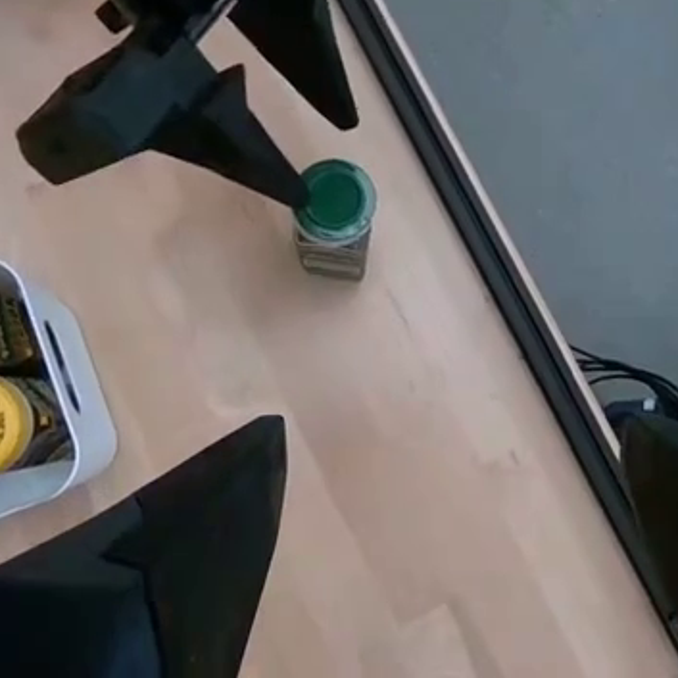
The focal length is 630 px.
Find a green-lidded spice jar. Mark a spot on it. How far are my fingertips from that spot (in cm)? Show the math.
Where the fingertips would meet: pixel (452, 444), depth ≈ 10.9 cm
Green-lidded spice jar: pixel (335, 217), depth ≈ 32.6 cm
Forward = object depth - fingertip depth = 32.6 - 10.9 = 21.7 cm
Right of the fingertips ≈ -4.0 cm
Down from the fingertips ≈ -8.1 cm
Total distance = √(forward² + right² + down²) = √(21.7² + (-4.0)² + (-8.1)²) = 23.5 cm
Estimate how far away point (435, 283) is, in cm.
43.3
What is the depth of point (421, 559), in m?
0.412
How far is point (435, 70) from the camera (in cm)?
132.6
